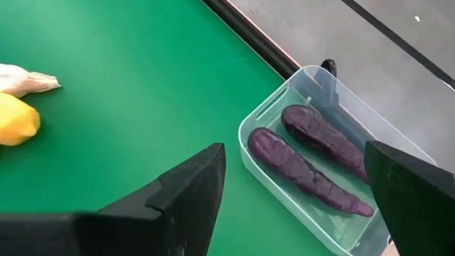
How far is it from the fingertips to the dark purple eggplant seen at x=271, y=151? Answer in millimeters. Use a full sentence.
The distance from the fingertips to the dark purple eggplant seen at x=271, y=151 is 206 mm.
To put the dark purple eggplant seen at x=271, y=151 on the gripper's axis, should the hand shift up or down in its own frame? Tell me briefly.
Shift down.
